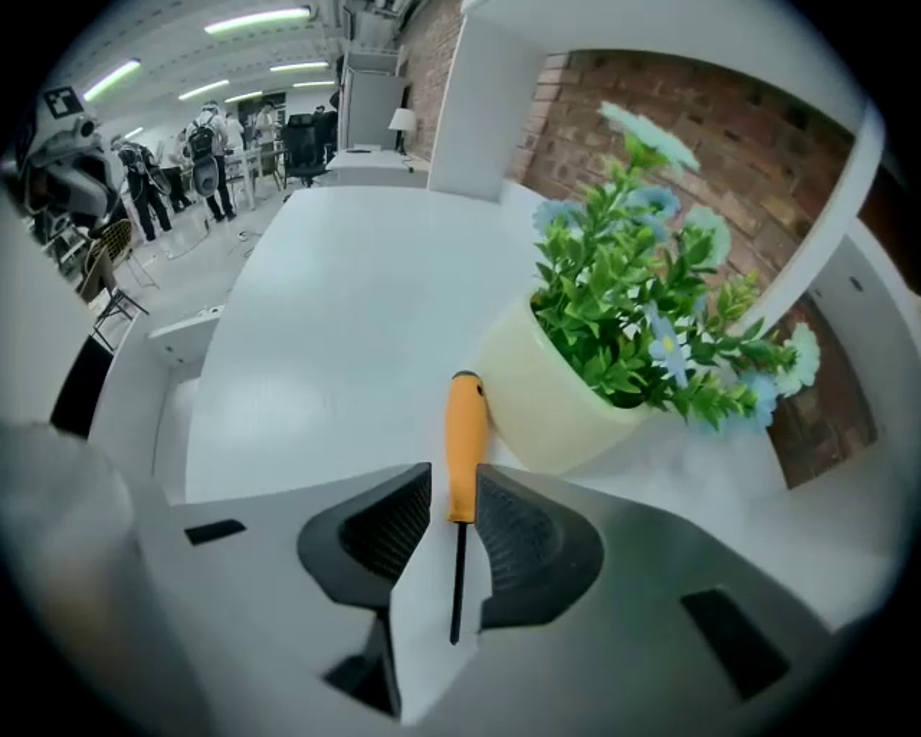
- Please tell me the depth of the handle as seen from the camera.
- 0.128 m
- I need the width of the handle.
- 0.025 m
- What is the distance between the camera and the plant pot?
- 0.105 m
